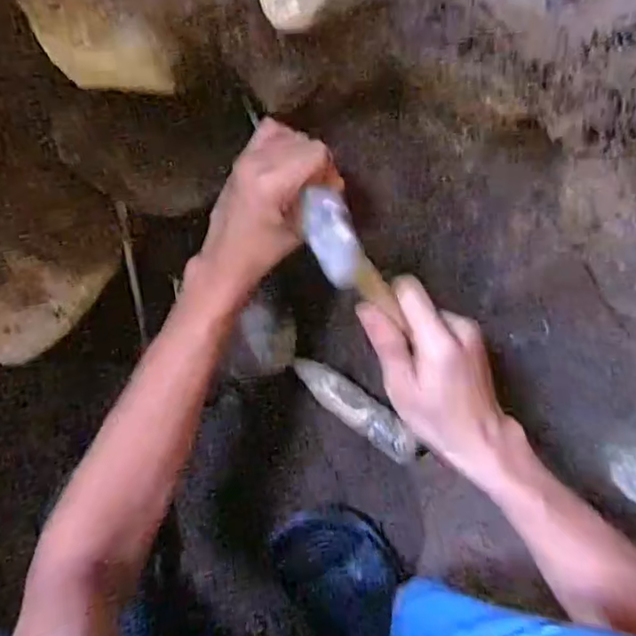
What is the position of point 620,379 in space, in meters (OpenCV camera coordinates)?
(0.250, 0.051, 0.486)

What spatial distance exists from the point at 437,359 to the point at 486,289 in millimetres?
176

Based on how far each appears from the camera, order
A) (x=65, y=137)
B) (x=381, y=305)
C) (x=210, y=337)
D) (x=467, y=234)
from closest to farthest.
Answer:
1. (x=381, y=305)
2. (x=210, y=337)
3. (x=65, y=137)
4. (x=467, y=234)

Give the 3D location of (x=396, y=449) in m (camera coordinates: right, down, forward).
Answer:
(0.073, 0.123, 0.547)

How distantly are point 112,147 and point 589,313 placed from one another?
420mm

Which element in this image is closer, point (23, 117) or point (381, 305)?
point (381, 305)

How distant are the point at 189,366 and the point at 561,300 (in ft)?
1.046

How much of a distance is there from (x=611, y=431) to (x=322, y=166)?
1.098ft

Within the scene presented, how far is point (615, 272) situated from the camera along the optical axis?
0.441 m

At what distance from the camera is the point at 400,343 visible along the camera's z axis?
37.8 cm

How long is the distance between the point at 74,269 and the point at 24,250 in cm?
4.2

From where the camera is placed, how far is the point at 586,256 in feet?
1.465

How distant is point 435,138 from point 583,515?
1.044 ft

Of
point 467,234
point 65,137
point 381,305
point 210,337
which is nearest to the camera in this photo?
point 381,305

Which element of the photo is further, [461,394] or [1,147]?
[1,147]

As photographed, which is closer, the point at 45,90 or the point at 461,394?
the point at 461,394

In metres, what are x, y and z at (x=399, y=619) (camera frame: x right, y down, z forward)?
(0.074, 0.274, 0.533)

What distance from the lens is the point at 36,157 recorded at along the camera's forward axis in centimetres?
45.2

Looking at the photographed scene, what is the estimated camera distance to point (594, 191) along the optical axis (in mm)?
406

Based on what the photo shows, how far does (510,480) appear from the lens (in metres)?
0.398

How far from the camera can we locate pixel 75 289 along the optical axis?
49.3 centimetres

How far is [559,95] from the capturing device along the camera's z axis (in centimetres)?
38.0

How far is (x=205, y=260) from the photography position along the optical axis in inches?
17.64
